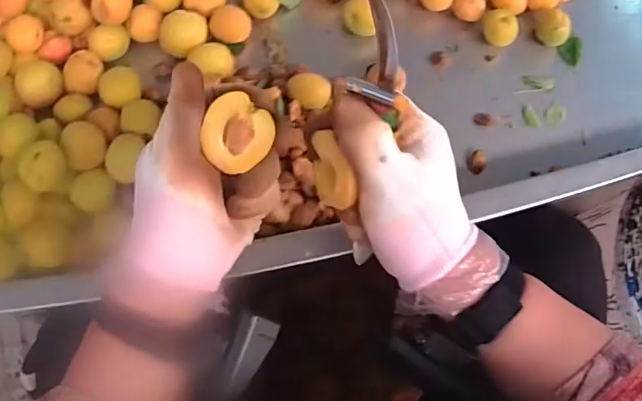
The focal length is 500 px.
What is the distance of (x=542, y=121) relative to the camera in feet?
1.65

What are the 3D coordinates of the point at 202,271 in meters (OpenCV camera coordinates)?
(-0.070, 0.043, 0.290)

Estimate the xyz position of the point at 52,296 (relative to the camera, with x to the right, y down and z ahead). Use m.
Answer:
(-0.226, 0.086, 0.376)

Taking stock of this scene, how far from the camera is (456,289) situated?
0.28m

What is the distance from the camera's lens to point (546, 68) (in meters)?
0.53

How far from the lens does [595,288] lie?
41.3cm

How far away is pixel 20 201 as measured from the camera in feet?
1.20

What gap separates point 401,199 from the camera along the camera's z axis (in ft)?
0.89

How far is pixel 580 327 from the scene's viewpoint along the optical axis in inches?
10.96

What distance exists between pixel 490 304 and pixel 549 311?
42 millimetres

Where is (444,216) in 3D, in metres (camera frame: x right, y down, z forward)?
(0.072, 0.010, 0.285)

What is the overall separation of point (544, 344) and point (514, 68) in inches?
13.90

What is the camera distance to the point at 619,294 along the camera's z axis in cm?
58.2

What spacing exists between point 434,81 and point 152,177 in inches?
13.33

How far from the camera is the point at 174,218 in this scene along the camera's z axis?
270 millimetres
